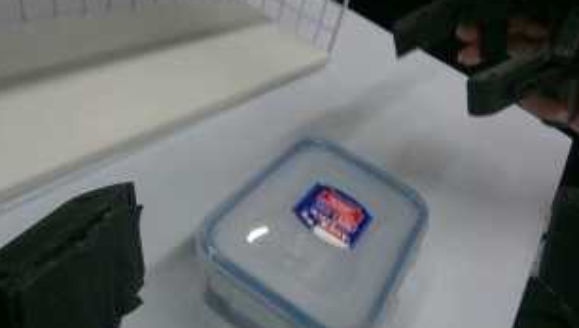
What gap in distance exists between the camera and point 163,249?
9.17 inches

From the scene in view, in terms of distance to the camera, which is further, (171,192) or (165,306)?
(171,192)

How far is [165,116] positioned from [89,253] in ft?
0.79

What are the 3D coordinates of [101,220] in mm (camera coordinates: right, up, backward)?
(-34, -10, -76)

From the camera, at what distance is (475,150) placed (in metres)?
0.41

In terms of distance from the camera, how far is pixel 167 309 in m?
0.21

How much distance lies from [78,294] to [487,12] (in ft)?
0.93

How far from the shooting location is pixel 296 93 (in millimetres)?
397

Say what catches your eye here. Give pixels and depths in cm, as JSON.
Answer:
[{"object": "box", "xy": [313, 241], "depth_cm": 19.8}]

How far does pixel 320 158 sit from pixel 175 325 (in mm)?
123

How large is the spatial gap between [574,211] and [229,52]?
13.94 inches

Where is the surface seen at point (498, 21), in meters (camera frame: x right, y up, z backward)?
(0.137, 0.093, -0.269)

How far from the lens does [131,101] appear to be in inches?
11.92

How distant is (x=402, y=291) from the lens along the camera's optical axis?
0.833 feet

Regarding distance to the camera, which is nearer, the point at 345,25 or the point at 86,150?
the point at 86,150

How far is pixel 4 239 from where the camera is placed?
8.35 inches

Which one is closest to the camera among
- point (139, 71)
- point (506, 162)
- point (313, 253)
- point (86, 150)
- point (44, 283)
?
point (44, 283)

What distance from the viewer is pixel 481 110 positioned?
0.695 ft
